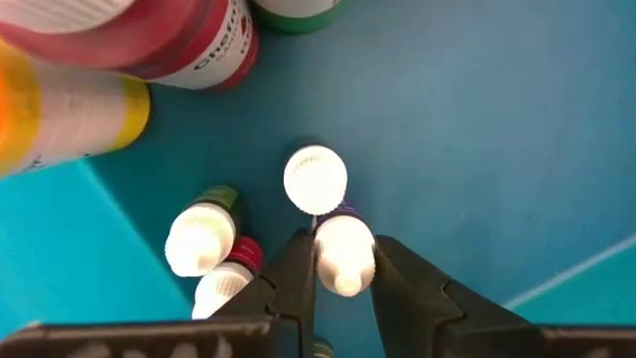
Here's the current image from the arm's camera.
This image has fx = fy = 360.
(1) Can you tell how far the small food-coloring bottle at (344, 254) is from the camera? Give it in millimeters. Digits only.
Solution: 91
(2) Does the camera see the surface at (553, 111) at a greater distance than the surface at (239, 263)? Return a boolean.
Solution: true
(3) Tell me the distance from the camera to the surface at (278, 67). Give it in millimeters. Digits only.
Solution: 125
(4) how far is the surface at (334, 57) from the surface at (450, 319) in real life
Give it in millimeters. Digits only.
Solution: 93
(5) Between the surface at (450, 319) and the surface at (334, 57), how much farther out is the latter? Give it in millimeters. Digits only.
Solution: 65
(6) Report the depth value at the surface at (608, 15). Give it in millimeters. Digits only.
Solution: 130
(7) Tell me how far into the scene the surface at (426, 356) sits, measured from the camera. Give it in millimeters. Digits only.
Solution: 68
